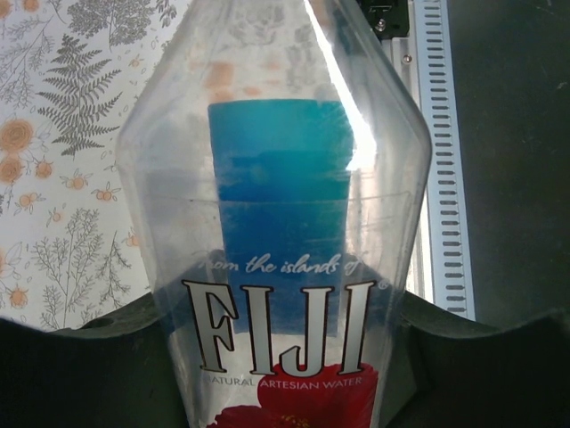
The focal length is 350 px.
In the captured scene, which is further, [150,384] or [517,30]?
[517,30]

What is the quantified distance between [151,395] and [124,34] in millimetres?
464

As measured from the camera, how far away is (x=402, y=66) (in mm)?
406

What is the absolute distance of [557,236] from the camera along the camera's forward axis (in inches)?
14.32

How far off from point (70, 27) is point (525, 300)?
0.603 m

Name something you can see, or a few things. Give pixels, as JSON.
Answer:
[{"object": "bottle", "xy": [277, 178]}]

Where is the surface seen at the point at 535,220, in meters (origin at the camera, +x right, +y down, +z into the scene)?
(0.271, 0.006, 0.368)

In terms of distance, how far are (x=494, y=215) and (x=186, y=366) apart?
0.385 metres

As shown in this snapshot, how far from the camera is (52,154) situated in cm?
39.1

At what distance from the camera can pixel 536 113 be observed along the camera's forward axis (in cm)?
39.2

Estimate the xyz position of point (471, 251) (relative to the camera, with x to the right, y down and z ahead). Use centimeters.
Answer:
(19.9, 3.8, 36.2)

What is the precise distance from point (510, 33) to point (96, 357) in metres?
0.527

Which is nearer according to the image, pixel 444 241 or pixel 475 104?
pixel 444 241

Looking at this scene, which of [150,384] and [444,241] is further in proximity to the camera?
[444,241]

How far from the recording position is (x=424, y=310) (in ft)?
0.271

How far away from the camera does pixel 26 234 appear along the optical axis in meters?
0.372

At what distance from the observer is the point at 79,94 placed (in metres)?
0.405

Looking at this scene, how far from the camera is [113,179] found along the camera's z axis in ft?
1.261
